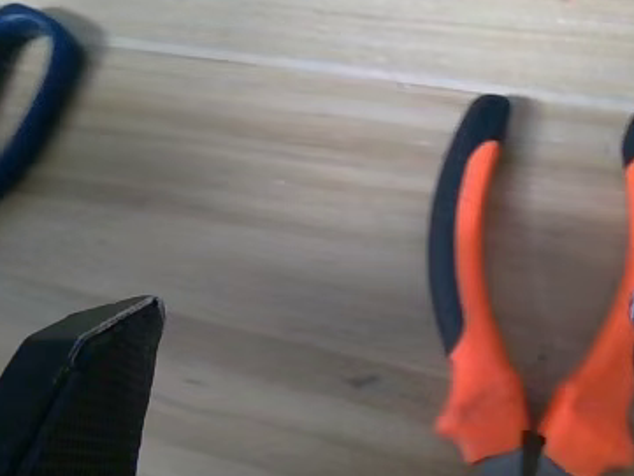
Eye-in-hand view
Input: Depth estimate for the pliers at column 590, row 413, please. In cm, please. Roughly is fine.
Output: 14
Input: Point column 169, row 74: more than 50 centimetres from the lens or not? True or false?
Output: false
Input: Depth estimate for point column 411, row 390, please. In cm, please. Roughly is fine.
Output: 17
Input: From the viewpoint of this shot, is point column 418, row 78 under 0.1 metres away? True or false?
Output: false
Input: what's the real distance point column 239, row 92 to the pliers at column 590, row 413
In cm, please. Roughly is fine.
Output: 14
